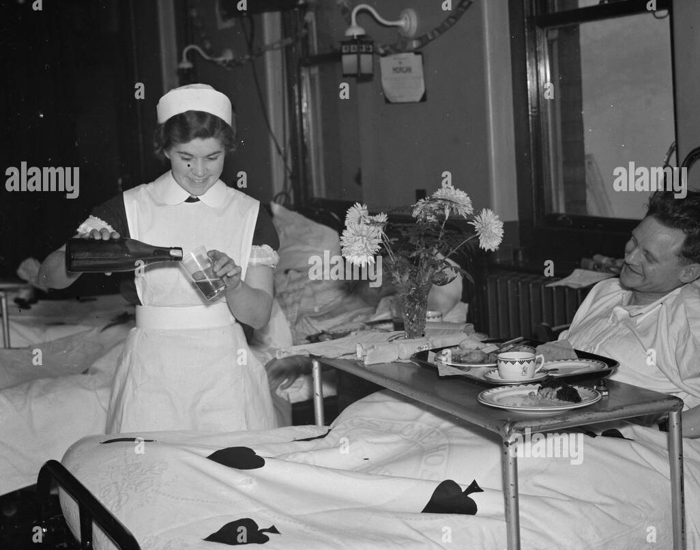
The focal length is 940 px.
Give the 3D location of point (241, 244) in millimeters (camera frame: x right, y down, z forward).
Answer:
(-325, -90, 2809)

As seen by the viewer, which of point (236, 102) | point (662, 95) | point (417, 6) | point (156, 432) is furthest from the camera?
point (236, 102)

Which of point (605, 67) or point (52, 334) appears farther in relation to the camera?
point (52, 334)

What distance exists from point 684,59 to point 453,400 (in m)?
1.99

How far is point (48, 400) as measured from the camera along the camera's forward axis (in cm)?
382

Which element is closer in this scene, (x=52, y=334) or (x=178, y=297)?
(x=178, y=297)

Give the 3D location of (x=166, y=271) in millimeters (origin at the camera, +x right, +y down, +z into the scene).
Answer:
(-547, -11, 2809)

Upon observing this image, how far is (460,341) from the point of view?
103 inches

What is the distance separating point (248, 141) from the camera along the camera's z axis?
6.31 m

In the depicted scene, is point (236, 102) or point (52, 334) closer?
point (52, 334)

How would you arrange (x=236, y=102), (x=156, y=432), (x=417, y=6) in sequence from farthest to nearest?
(x=236, y=102) → (x=417, y=6) → (x=156, y=432)

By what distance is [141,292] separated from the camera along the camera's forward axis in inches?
112

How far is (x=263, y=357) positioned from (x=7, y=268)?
2.87 metres

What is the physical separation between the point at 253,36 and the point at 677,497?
4749 mm

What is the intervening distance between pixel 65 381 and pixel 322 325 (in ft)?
3.84

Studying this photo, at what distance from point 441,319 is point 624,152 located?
3.40 feet

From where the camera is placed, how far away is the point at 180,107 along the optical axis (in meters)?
2.73

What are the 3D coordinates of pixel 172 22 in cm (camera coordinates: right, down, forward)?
(-135, -193, 724)

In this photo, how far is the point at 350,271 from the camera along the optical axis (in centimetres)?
430

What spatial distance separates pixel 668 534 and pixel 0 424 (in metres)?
2.65

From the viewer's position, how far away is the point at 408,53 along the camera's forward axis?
15.5ft

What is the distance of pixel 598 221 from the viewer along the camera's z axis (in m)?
4.06

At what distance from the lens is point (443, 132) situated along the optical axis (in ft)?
15.1
